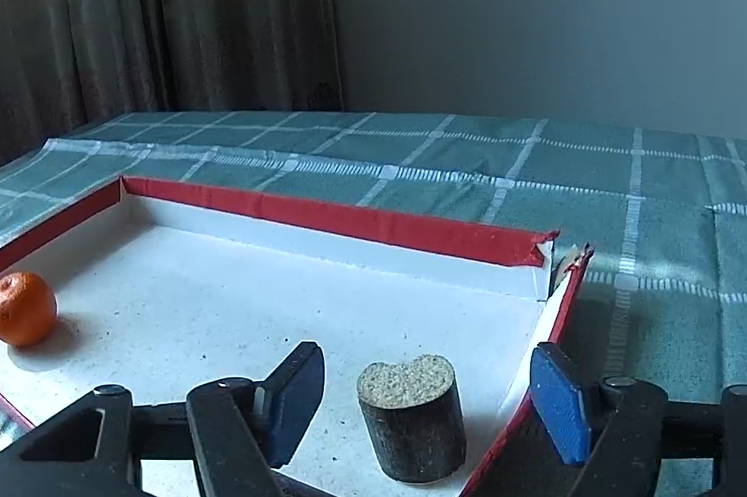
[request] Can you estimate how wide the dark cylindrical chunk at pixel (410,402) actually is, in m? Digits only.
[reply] 0.032
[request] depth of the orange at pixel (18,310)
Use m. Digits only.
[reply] 0.240
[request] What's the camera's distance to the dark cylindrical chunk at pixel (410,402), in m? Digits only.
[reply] 0.175
